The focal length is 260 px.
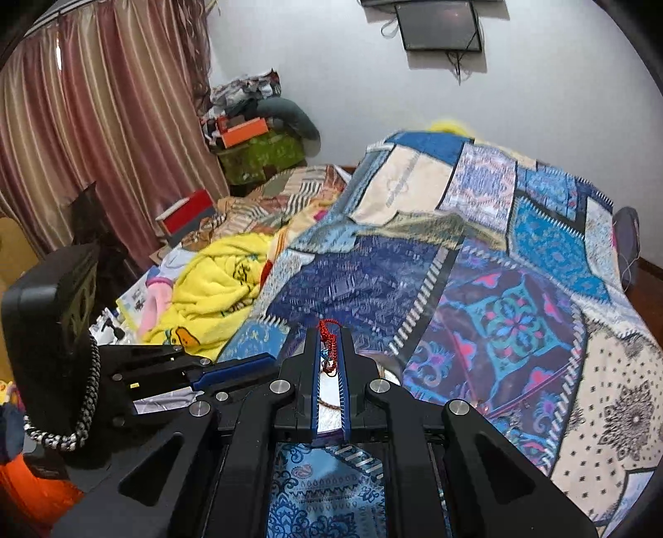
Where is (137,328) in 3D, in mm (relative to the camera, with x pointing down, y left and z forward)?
(172, 582, 636)

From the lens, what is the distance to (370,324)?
0.857ft

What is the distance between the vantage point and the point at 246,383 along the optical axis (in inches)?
5.34

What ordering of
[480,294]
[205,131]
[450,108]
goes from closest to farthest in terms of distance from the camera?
[480,294] → [450,108] → [205,131]

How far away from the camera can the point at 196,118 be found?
1416 millimetres

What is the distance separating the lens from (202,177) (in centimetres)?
157.3

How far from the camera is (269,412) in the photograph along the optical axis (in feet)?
0.214

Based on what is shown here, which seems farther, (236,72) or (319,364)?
(236,72)

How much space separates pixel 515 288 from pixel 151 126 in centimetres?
199.6

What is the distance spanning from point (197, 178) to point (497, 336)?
1862 mm

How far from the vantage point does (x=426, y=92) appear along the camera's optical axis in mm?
1014

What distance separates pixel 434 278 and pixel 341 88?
148.5 cm

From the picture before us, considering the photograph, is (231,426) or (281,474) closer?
(231,426)

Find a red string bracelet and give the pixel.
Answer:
(325, 334)

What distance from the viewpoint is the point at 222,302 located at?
45.9cm

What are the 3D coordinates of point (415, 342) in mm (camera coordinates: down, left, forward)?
(67, -91, 235)

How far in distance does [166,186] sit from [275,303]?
1.629m

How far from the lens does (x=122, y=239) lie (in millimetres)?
1222
